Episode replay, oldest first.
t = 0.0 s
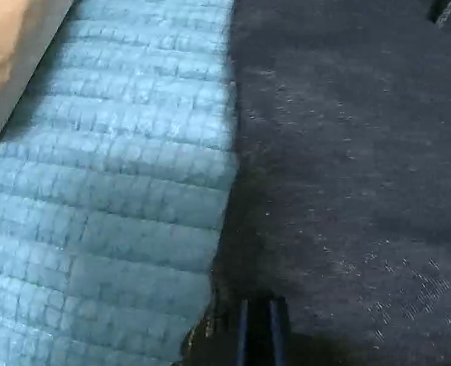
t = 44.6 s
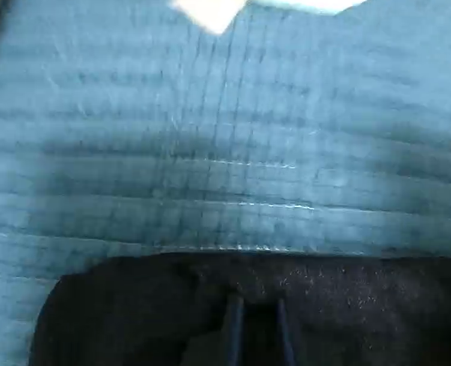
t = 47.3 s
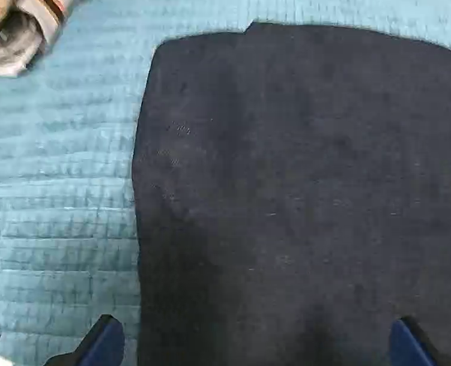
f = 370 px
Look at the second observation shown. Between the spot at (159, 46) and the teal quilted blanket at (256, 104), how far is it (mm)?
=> About 57 mm.
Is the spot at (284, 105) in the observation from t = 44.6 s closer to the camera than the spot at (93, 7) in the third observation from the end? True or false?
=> True.
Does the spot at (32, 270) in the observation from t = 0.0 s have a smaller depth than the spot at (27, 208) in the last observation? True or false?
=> True.
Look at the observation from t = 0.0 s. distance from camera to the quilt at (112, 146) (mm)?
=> About 162 mm.
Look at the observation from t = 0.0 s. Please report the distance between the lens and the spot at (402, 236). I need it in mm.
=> About 124 mm.
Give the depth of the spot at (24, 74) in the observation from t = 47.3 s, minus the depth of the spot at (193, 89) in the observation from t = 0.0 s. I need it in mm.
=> 123 mm.
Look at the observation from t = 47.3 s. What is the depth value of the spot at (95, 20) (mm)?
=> About 318 mm.
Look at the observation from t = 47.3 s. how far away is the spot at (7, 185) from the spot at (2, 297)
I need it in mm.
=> About 86 mm.
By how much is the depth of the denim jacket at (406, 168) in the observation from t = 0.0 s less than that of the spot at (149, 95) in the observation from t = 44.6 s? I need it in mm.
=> 23 mm.
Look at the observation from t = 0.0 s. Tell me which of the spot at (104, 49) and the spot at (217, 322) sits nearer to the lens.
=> The spot at (217, 322).
